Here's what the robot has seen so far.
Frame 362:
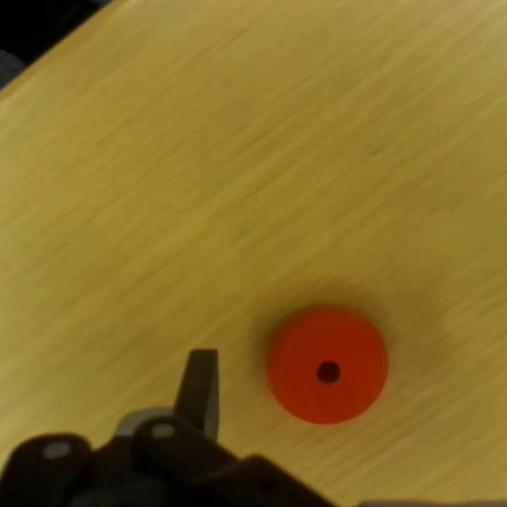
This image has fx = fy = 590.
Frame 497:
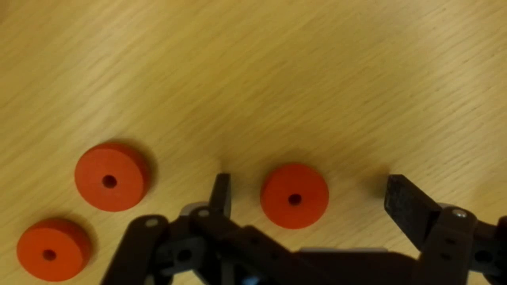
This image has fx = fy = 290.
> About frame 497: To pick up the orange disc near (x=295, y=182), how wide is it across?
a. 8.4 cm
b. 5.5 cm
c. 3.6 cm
c.
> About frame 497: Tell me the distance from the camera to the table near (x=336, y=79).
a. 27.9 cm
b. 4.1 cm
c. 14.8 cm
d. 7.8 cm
c.
